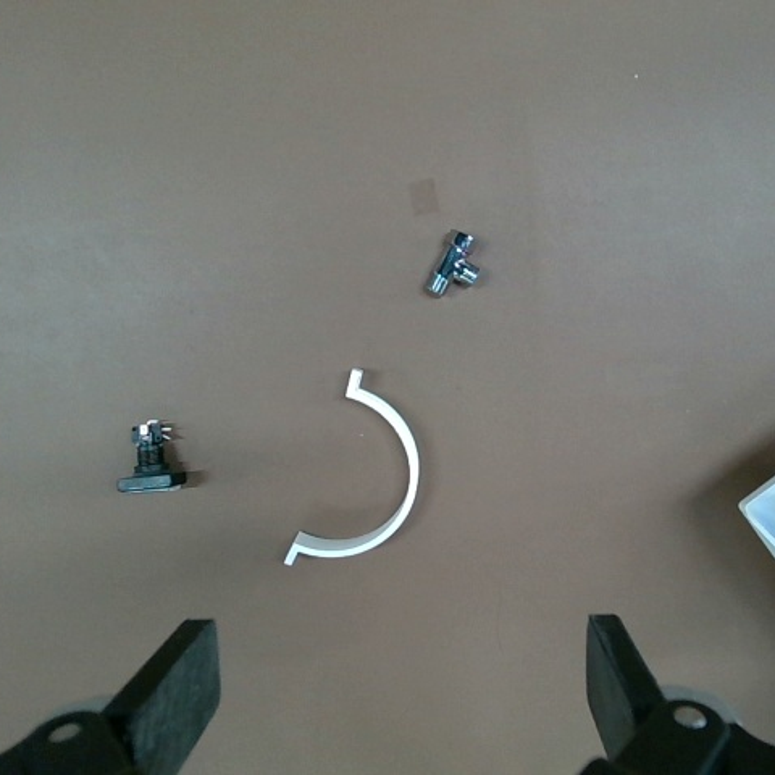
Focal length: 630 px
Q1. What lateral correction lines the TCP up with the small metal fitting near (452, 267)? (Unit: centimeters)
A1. 1.6 centimeters right, more or less.

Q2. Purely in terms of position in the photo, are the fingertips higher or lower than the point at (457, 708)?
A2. In the photo, the fingertips appear higher than the point at (457, 708).

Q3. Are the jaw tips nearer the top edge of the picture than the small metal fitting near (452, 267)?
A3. No.

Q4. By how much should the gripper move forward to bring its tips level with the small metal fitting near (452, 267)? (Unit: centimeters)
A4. It's 40.3 centimeters.

